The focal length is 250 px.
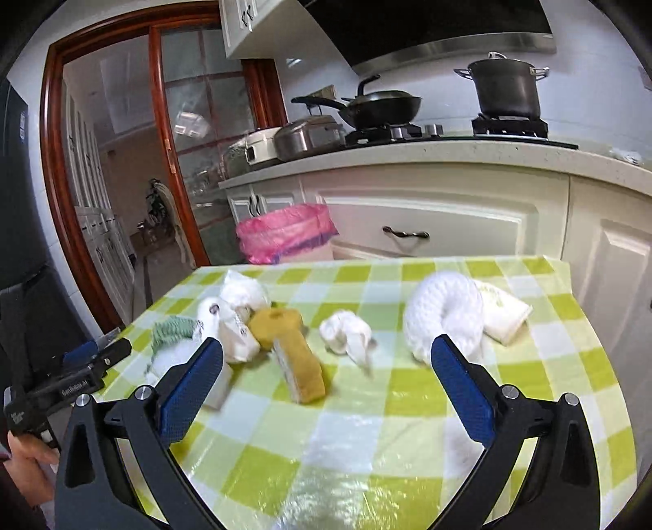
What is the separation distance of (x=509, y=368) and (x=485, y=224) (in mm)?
320

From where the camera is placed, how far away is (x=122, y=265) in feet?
7.156

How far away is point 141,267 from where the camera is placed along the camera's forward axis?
126.04 inches

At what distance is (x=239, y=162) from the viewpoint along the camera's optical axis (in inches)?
59.80

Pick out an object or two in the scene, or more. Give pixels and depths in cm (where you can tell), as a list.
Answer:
- yellow sponge (298,346): 22.2 cm
- pot (505,85)
- rolled white towel (443,314): 20.4 cm

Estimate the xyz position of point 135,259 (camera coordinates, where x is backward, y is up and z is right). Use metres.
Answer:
(-3.662, 0.190, -3.574)

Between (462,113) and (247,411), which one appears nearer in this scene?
(247,411)

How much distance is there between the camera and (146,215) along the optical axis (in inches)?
167.76

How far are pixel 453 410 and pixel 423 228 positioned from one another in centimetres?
43.4

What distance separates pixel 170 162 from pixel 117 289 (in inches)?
50.02

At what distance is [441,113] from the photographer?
2.685 ft

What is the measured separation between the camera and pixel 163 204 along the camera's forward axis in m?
2.222

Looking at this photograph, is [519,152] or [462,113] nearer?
[519,152]

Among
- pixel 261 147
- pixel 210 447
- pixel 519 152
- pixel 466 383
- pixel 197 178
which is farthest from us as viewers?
pixel 197 178

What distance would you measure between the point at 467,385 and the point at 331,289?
32.9 centimetres

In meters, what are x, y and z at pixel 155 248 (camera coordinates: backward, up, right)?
(-4.200, 0.436, -3.461)

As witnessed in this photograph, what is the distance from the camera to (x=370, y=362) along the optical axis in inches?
9.83

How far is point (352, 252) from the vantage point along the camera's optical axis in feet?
2.471
